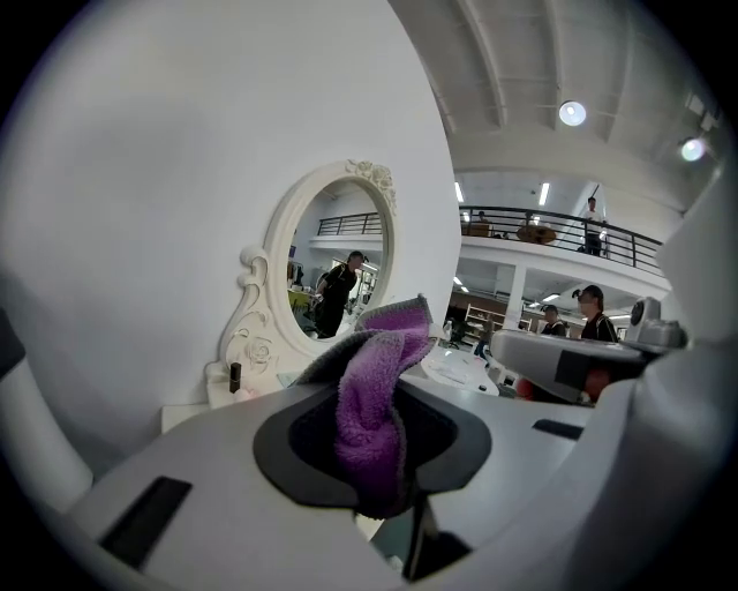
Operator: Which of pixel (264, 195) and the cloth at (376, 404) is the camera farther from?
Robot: Looks like pixel (264, 195).
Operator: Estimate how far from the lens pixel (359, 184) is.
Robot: The camera is 20.7in from pixel (359, 184).
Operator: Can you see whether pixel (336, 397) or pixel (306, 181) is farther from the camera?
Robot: Pixel (306, 181) lies farther out.
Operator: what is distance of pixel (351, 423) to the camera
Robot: Depth: 2.9in.
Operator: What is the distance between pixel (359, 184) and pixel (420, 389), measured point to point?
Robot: Close to 23.8in.
